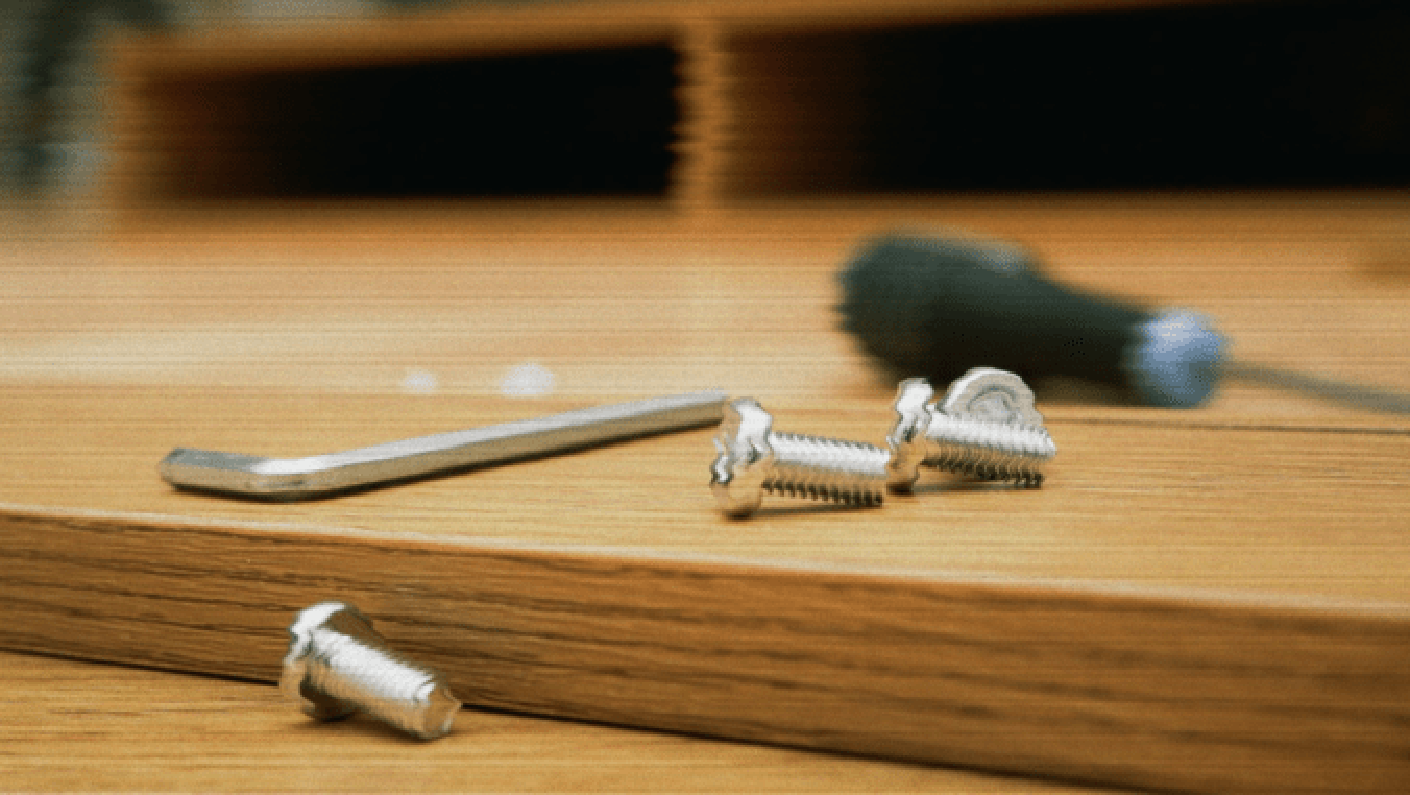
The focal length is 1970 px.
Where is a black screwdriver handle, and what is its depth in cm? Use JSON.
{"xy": [1014, 322], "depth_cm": 35.4}
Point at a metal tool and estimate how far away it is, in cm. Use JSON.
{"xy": [434, 449], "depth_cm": 25.9}
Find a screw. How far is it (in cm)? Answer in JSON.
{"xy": [361, 675], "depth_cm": 21.3}
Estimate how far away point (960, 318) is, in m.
0.35
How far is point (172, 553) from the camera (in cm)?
23.6
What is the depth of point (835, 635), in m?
0.21
